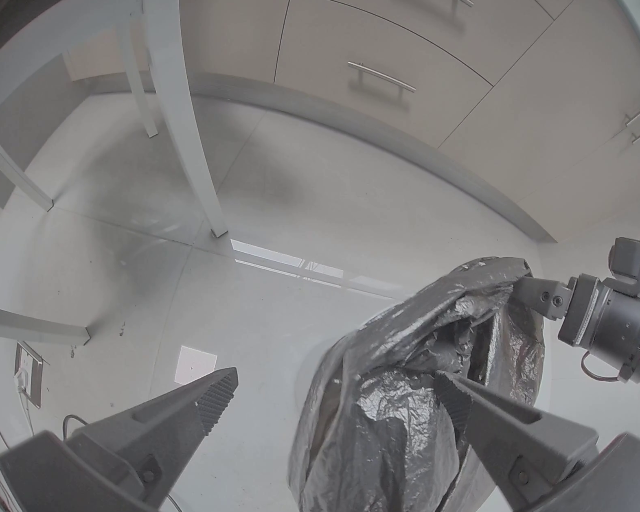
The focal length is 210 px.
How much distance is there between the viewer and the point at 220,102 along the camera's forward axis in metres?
0.52

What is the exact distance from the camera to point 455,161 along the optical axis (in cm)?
53.6

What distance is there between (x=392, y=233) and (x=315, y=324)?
11.11 inches

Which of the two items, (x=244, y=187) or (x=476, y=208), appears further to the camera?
(x=476, y=208)

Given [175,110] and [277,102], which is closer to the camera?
[175,110]

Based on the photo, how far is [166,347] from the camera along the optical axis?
28.5 cm

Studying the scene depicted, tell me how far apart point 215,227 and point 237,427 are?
1.113 ft

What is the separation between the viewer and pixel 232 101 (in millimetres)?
530

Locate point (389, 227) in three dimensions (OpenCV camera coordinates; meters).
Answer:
(0.167, -0.071, 0.490)

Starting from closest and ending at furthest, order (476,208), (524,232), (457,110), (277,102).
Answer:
(457,110)
(277,102)
(476,208)
(524,232)

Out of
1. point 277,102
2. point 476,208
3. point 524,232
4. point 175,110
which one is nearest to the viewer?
point 175,110

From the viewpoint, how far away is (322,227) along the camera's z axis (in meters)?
0.44

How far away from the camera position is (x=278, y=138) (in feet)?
1.67

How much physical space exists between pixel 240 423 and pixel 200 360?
123mm

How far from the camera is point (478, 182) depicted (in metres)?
0.59

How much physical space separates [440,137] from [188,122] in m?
0.56

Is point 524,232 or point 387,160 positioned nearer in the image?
point 387,160

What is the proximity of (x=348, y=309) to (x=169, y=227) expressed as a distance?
38.1cm

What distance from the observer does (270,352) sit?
32.7 centimetres

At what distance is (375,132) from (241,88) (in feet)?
1.33

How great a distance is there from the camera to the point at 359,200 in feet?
1.63

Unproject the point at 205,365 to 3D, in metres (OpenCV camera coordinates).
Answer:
(-0.190, 0.175, 0.293)

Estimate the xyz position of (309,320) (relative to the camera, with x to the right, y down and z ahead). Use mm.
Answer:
(-20, 115, 362)
